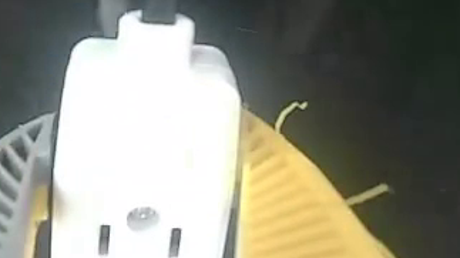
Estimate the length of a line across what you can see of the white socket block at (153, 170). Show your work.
Physical size ≈ 3.2 cm
Edge pixels: (55, 164), (234, 175)
Size in the image = √((234 − 55)² + (175 − 164)²) = 179 px
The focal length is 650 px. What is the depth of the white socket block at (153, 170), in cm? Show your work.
Distance = focal length × physical size / size in the image = 650 × 3.2 / 179 = 11.6 cm
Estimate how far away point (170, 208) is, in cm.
11.8
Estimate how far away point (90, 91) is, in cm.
11.3
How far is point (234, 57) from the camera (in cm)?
16.2
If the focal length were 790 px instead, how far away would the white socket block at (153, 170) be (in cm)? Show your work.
Distance = focal length × physical size / size in the image = 790 × 3.2 / 179 = 14.1 cm
